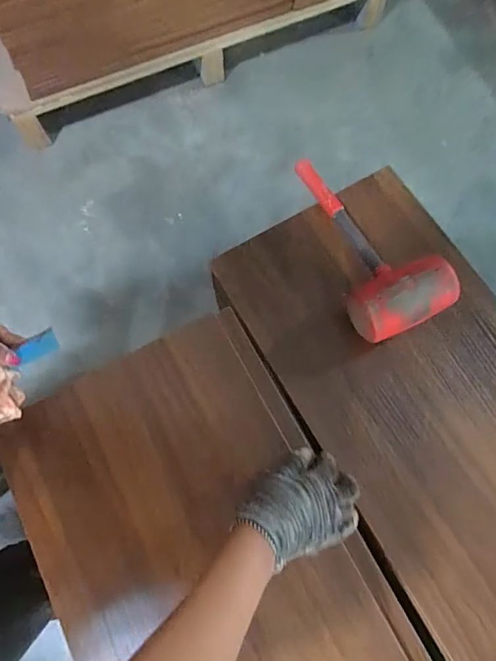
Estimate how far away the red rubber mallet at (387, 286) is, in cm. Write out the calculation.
Opposite edges: (306, 159), (374, 343)
Physical size ≈ 27.4 cm
Size in the image = sqrt((374 - 306)^2 + (343 - 159)^2) = 196 px
Focal length ≈ 440 px
Distance = focal length * physical size / size in the image = 440 * 27.4 / 196 = 61.5 cm
